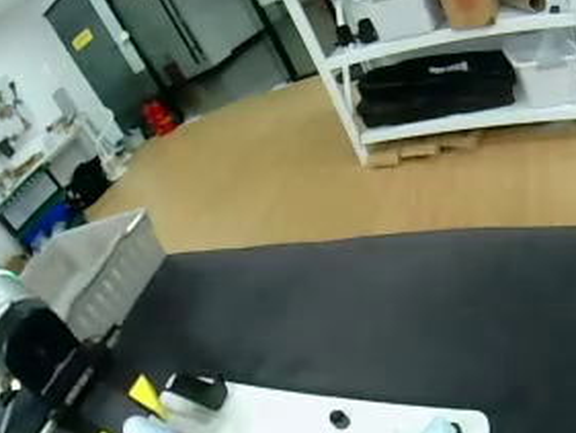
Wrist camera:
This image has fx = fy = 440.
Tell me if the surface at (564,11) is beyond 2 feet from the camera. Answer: yes
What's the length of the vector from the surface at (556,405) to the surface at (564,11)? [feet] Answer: 5.9
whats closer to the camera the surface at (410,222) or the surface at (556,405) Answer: surface at (556,405)
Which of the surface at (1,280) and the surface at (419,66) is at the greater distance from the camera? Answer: surface at (419,66)
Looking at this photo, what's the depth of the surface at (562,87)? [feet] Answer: 5.0
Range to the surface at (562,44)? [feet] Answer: 5.1
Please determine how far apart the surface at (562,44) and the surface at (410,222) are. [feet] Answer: 3.6
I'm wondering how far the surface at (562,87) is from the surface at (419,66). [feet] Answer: 2.2
